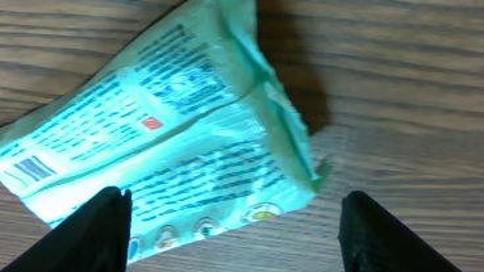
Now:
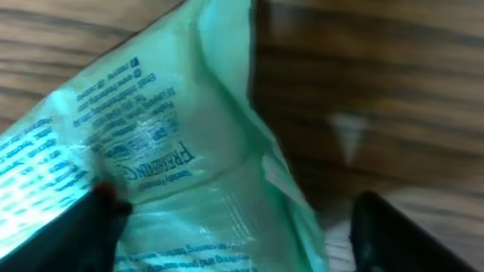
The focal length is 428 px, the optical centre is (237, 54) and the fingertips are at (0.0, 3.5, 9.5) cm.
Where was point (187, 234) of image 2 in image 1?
[220, 137]
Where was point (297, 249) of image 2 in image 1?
[290, 140]
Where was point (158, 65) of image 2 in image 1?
[196, 27]
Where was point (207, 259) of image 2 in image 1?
[235, 152]
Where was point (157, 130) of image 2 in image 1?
[192, 74]
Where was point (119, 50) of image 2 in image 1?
[166, 19]
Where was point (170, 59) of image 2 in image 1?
[204, 24]
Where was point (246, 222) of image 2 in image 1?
[261, 124]
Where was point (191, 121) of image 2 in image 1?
[220, 63]
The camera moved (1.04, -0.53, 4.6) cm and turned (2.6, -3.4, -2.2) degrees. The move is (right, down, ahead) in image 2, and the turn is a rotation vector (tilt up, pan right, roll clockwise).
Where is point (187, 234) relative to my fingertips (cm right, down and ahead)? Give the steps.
In image 1: (220, 137)
Lens distortion: small
Without the rotation = (220, 137) rotated by (-2.6, 3.4, 2.2) degrees = (242, 157)
Disparity in y = 157 − 234 = -77 px
Pixels from centre = 157 − 54 = 103 px
Depth = (focal length × move down − pixels from centre × move ahead) / disparity = (428 × (-0.53) − 103 × 4.6) / (-77) = (-226.84 − 473.8) / (-77) = -700.64 / (-77) = 9.1 cm
Right of the camera = (x − centre x) × depth / focal length = (187 − 237) × 9.1 / 428 = -1.1 cm
Down from the camera = (y − centre y) × depth / focal length = (234 − 54) × 9.1 / 428 = 3.8 cm
From the fingertips = (right, down, depth) − fingertips = (-1.1, 3.8, 9.1) − (0.0, 3.5, 9.5) = (-1.1, 0.3, -0.4) cm
Would the fingertips close on that exact spot? yes
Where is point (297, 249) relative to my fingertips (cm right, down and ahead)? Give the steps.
In image 1: (290, 140)
Lens distortion: small
Without the rotation = (290, 140) rotated by (-2.6, 3.4, 2.2) degrees = (313, 164)
Disparity in y = 164 − 249 = -85 px
Pixels from centre = 164 − 54 = 110 px
Depth = (focal length × move down − pixels from centre × move ahead) / disparity = (428 × (-0.53) − 110 × 4.6) / (-85) = (-226.84 − 506) / (-85) = -732.84 / (-85) = 8.6 cm
Right of the camera = (x − centre x) × depth / focal length = (297 − 237) × 8.6 / 428 = 1.2 cm
Down from the camera = (y − centre y) × depth / focal length = (249 − 54) × 8.6 / 428 = 3.9 cm
From the fingertips = (right, down, depth) − fingertips = (1.2, 3.9, 8.6) − (0.0, 3.5, 9.5) = (1.2, 0.4, -0.9) cm
Would the fingertips close on that exact spot? yes
